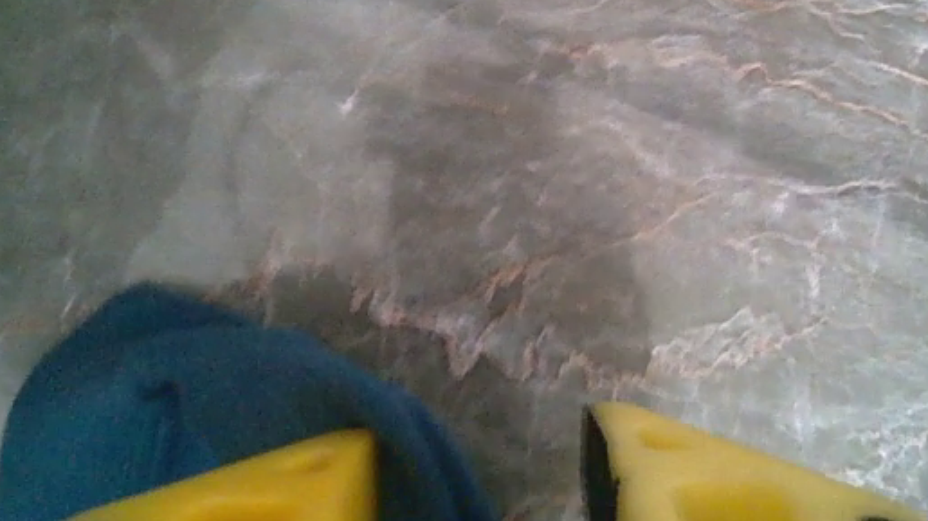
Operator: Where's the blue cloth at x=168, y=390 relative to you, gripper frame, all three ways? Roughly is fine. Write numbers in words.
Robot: Left by forty-four millimetres, up by two millimetres, forward by seven millimetres
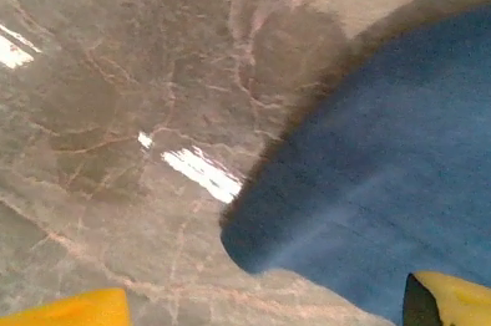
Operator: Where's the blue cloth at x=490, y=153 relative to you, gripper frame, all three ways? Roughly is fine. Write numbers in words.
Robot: Right by fifty-two millimetres, up by sixteen millimetres, forward by thirty millimetres
